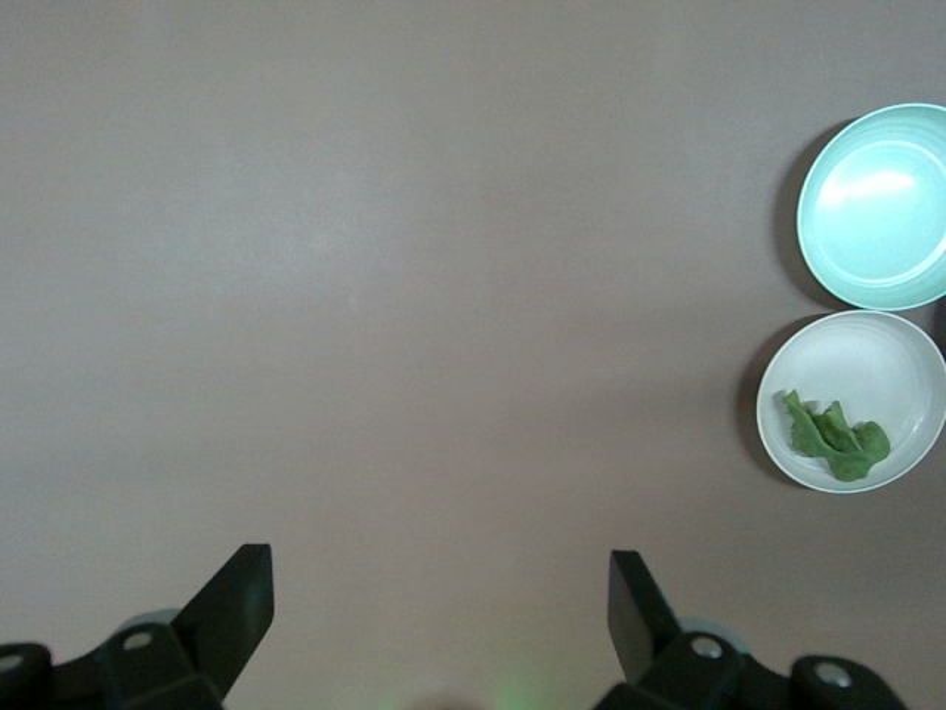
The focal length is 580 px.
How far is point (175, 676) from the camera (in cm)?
9.3
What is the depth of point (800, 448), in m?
0.62
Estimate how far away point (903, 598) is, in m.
0.66
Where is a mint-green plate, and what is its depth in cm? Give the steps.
Pixel: (872, 206)
Edges: (871, 113), (871, 308)
Apparent size = 308 − 113 = 195 px
Real size ≈ 18.9 cm
Depth = focal length × real size ÷ apparent size = 580 × 18.9 ÷ 195 = 56.2 cm
